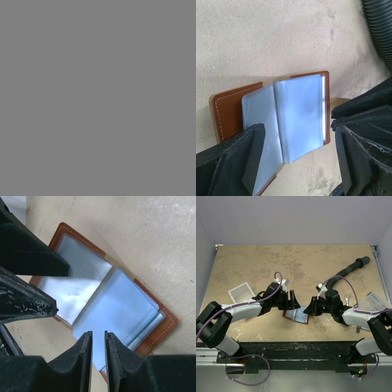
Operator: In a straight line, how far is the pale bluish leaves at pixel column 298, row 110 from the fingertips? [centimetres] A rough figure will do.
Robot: About 6 cm
